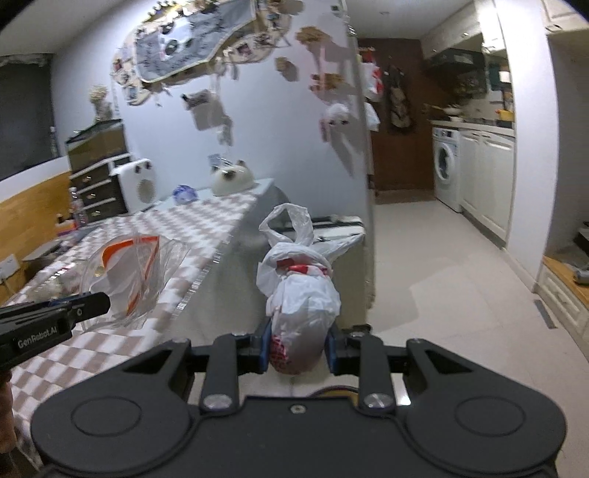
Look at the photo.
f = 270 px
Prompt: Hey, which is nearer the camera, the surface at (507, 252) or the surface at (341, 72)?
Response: The surface at (341, 72) is closer.

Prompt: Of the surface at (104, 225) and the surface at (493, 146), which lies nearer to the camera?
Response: The surface at (104, 225) is closest.

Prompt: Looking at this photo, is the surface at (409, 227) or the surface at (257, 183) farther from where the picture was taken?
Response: I'd go with the surface at (409, 227).

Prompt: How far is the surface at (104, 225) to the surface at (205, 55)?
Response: roughly 87.3 cm

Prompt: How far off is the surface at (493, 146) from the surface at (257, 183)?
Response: Close to 173.4 cm.

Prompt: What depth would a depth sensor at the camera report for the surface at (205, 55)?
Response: Its depth is about 92.6 cm.

